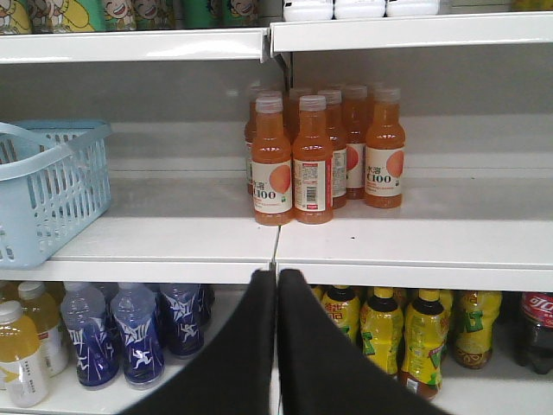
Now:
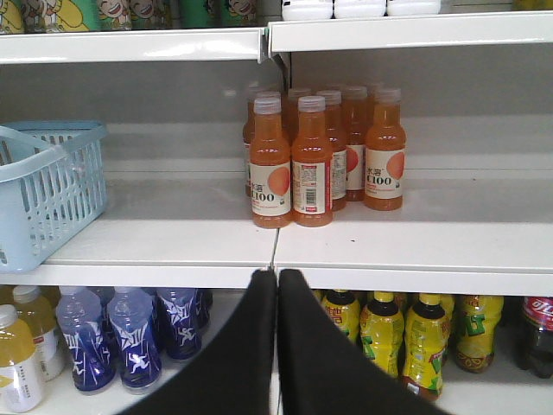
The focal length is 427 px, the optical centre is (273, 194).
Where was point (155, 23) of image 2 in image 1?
[159, 24]
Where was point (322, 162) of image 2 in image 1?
[323, 160]
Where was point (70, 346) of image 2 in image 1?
[74, 342]
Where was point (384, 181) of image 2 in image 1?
[383, 179]
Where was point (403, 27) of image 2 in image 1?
[402, 27]
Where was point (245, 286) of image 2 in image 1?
[247, 284]
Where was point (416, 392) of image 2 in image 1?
[415, 387]
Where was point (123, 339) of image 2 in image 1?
[127, 335]
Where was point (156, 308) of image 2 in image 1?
[159, 304]
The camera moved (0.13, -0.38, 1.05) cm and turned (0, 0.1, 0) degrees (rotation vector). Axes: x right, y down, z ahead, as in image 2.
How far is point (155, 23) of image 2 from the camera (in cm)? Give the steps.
Same point in image 1: (159, 24)
Lens distortion: small
Corrected for the turn = (159, 24) rotated by (0, -0.1, 0) degrees = (158, 24)
Disparity in x = 158 - 155 = 3 px, too small to triangulate
Depth ≈ 67.4 cm
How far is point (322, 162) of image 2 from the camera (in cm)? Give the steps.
Same point in image 1: (323, 160)
Lens distortion: small
Corrected for the turn = (323, 160) rotated by (0, -0.1, 0) degrees = (322, 160)
Disparity in y = 160 - 162 = -2 px, too small to triangulate
Depth ≈ 63.2 cm
